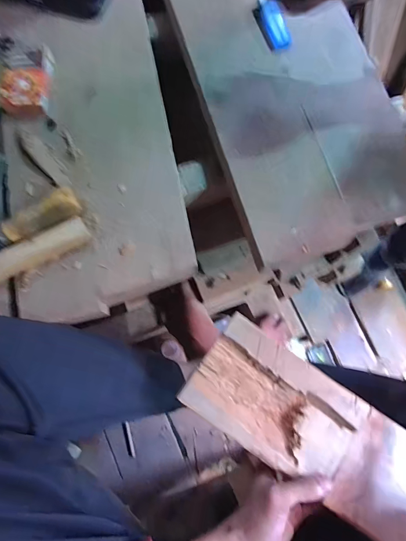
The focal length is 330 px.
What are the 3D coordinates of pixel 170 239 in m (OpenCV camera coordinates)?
(-0.039, -0.036, 0.389)

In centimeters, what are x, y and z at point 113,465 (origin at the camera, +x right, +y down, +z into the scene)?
(-26.9, 58.8, 92.4)

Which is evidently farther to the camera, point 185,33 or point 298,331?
point 298,331

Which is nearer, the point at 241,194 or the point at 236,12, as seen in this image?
the point at 241,194

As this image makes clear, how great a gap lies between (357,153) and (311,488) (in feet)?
1.24

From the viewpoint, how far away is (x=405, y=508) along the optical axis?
0.34m

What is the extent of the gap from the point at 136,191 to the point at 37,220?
4.76 inches

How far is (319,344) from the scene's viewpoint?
1026mm

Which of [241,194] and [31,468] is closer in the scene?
[31,468]

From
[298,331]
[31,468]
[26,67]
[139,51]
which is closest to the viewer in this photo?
[31,468]

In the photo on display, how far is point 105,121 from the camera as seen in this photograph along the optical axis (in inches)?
16.78

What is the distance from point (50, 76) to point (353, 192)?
0.41 metres

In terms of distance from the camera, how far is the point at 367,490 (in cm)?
34.6

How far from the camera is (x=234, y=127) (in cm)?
42.7

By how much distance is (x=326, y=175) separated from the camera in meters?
0.41

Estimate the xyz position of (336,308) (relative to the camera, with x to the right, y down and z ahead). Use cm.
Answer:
(41.5, 12.4, 104.6)

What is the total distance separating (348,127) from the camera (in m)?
0.43

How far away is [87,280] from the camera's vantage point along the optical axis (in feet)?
1.22

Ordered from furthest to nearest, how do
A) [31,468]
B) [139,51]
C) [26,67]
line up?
[139,51] > [26,67] > [31,468]

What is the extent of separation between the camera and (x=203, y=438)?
0.95 meters

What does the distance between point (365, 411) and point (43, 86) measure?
21.79 inches

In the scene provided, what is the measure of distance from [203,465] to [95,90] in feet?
3.19

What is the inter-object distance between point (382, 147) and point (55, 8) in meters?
0.47
